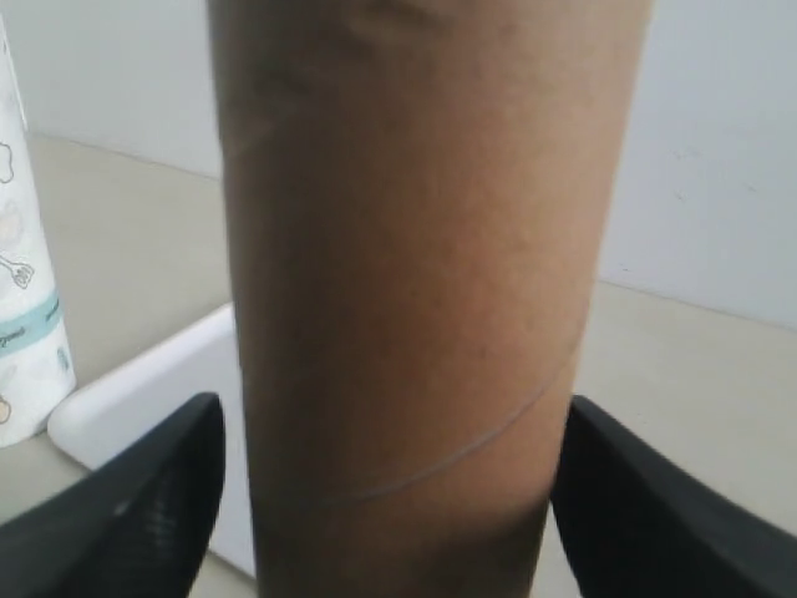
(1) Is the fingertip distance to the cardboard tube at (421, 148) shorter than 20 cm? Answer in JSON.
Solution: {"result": true}
